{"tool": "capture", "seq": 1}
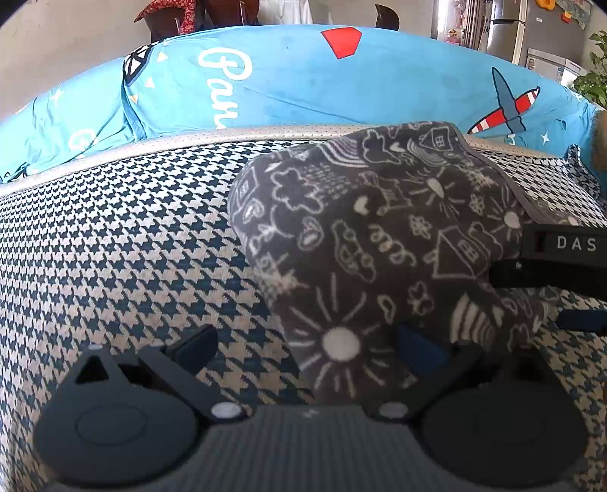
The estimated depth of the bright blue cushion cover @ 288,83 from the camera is 351 mm.
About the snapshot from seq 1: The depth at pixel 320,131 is 372 mm.
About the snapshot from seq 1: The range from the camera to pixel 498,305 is 142 mm.
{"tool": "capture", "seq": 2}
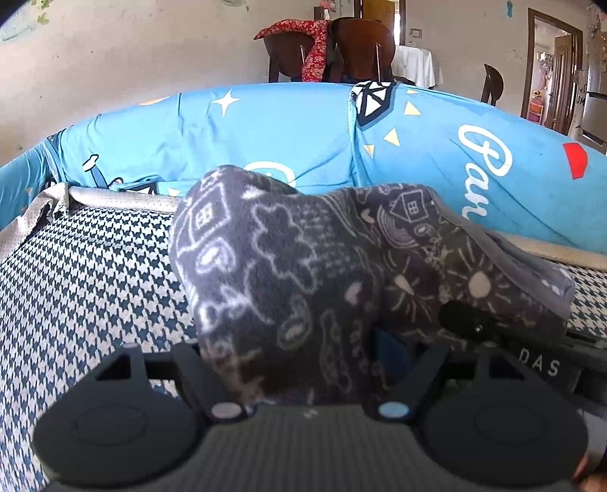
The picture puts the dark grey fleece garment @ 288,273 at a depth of 105 mm.
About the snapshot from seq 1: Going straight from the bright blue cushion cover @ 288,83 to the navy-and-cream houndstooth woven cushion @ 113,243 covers 313 mm.
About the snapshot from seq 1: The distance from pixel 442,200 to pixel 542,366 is 144 mm.
